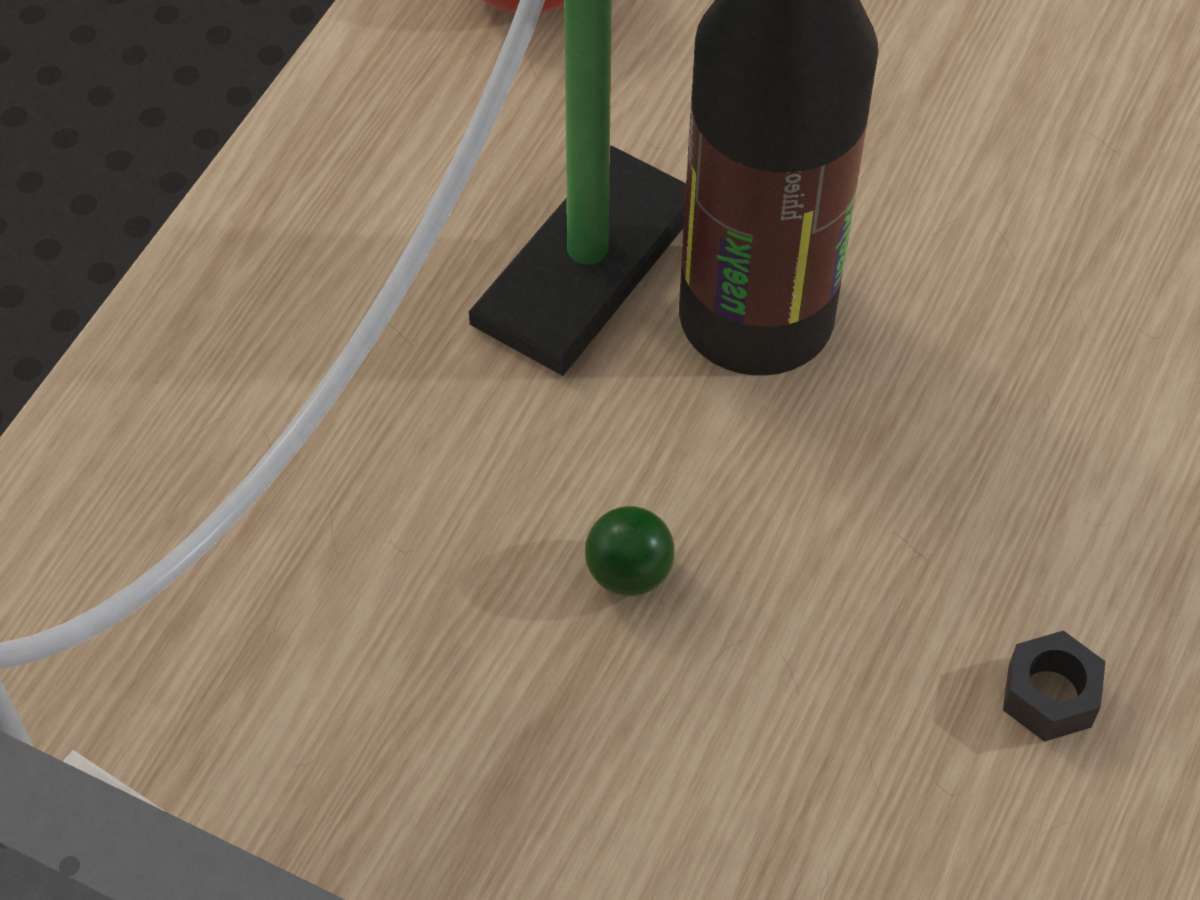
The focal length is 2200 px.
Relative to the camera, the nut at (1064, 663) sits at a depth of 95.2 centimetres.
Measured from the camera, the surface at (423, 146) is 112.0 centimetres away.
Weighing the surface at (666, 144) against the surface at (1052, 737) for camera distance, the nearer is the surface at (1052, 737).
